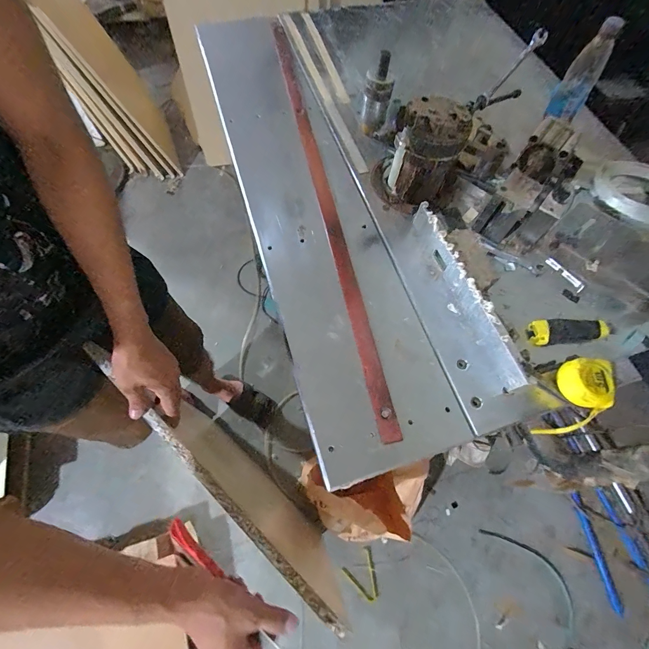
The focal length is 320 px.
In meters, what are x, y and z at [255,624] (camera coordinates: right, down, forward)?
(-0.072, 0.313, 0.340)

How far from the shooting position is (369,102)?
638 mm

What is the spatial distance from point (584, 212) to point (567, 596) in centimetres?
122.3

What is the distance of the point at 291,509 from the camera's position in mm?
1104

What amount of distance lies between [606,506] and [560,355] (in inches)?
39.23

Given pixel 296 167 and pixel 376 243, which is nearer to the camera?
pixel 376 243

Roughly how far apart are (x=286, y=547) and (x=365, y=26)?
1.516 metres

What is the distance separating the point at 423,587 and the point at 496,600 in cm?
24.1

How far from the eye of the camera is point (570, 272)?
1.876 ft

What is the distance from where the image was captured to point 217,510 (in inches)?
43.26

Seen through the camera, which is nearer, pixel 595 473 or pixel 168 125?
pixel 595 473

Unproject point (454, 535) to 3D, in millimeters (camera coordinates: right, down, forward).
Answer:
(439, 715, 1099)

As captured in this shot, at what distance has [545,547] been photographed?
1.097 m

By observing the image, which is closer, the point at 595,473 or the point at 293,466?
the point at 595,473

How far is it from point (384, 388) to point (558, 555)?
3.740ft

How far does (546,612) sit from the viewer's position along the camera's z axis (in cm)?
102.7

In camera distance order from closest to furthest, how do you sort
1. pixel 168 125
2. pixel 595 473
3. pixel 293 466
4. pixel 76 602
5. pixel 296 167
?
pixel 76 602 → pixel 595 473 → pixel 296 167 → pixel 293 466 → pixel 168 125

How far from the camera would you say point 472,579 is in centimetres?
104.3

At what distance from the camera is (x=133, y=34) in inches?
78.25

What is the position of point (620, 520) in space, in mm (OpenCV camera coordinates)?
(998, 660, 1094)

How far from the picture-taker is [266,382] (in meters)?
1.267

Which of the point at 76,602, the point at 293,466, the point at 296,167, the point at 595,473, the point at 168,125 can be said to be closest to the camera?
the point at 76,602

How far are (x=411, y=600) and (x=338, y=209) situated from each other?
3.817ft
